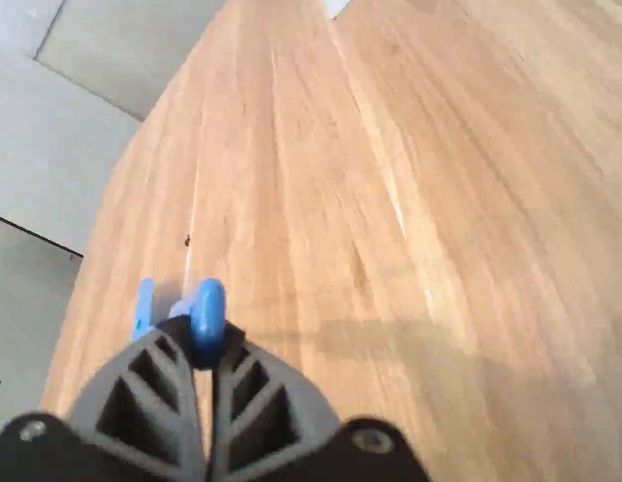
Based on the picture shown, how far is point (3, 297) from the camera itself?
79.43 inches

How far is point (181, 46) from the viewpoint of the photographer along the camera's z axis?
2.830 m

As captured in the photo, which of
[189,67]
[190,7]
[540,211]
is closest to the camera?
[540,211]

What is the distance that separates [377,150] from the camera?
365mm

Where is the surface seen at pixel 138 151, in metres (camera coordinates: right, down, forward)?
(-0.388, -0.207, 1.060)

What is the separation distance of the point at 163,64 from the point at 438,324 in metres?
3.029

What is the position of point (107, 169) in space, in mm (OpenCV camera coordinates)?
(-1129, -405, 2574)

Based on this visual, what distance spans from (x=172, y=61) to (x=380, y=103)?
2.846m

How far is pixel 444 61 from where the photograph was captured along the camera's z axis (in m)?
0.348

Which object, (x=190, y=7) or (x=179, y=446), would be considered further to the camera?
(x=190, y=7)

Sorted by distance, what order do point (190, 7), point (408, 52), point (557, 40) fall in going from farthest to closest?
point (190, 7), point (408, 52), point (557, 40)

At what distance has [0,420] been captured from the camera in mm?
1757

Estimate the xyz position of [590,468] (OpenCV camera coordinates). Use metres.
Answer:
(0.104, 0.083, 0.180)

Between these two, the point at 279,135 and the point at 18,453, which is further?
the point at 279,135

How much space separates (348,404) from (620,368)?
14.1 centimetres

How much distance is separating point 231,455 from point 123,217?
880mm

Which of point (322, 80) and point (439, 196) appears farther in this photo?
point (322, 80)

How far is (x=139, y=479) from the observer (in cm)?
7.3

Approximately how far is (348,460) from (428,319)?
0.200 m

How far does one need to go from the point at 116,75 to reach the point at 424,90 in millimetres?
3013

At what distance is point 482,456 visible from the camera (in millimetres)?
214

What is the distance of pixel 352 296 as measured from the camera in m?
0.320

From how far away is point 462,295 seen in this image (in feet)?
0.849
